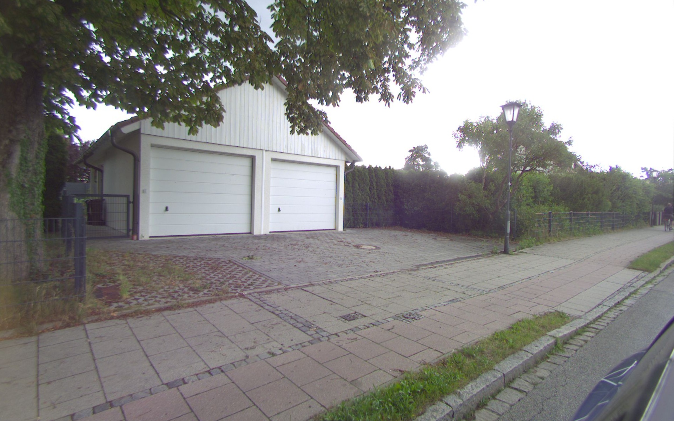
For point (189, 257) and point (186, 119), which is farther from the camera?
point (189, 257)

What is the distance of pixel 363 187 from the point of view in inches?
605

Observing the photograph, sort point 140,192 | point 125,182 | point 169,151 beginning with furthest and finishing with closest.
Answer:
point 125,182
point 169,151
point 140,192

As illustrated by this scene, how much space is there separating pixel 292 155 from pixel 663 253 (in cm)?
1113

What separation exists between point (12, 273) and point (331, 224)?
9192mm

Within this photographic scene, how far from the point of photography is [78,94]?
183 inches

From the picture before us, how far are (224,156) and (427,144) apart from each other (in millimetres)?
49168

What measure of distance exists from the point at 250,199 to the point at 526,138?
901 centimetres

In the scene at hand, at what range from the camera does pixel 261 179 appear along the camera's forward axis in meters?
10.5

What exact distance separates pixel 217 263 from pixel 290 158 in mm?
5452

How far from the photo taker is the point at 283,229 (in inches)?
444

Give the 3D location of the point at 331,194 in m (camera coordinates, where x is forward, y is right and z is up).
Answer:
(12.57, -0.03, 0.43)

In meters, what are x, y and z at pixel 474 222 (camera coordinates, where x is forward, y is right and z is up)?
(14.70, 6.00, -0.63)

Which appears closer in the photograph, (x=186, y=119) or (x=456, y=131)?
(x=186, y=119)

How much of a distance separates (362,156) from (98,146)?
8.88 m

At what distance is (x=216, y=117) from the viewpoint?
221 inches

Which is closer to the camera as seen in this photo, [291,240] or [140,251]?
[140,251]

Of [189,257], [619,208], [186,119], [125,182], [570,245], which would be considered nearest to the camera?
[186,119]

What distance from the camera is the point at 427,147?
55126 millimetres

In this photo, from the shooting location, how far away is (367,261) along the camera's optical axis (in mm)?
7569

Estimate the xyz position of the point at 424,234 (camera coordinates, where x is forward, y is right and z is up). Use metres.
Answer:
(13.32, 3.51, -1.02)

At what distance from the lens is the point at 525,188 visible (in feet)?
47.4

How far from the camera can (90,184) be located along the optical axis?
17.4 m
